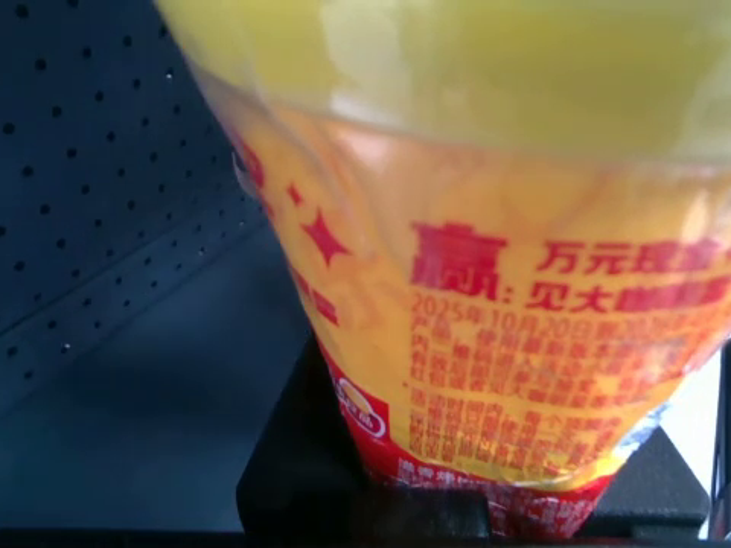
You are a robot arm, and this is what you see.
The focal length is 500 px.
> What is the depth value of the surface at column 92, row 484?
A. 112.2 cm
B. 42.3 cm
C. 68.9 cm
D. 26.0 cm
D. 26.0 cm
> Compute the norm of the vector from the surface at column 212, row 358 to the surface at column 169, row 405.
A. 1.5 cm
B. 6.8 cm
C. 4.1 cm
D. 2.5 cm
C. 4.1 cm
> Need depth of the surface at column 8, row 434 from the camera.
A. 15.6 cm
B. 27.1 cm
B. 27.1 cm
> How far is the surface at column 245, row 358 from where the picture was taken?
A. 11.0 cm
B. 19.3 cm
C. 6.3 cm
D. 33.6 cm
D. 33.6 cm
> Determine whether the surface at column 279, row 366 is located at a distance greater than 20 cm from the camera.
A. Yes
B. No
A. Yes
> The surface at column 206, row 396 — depth?
A. 30.9 cm
B. 21.5 cm
A. 30.9 cm
> How far is the surface at column 245, row 358 away from the surface at column 206, row 396?
A. 3.7 cm
B. 11.4 cm
C. 6.5 cm
A. 3.7 cm
> Say how far the surface at column 8, row 434 is from the surface at column 279, row 366.
A. 27.2 cm
B. 8.0 cm
C. 14.8 cm
D. 4.3 cm
C. 14.8 cm
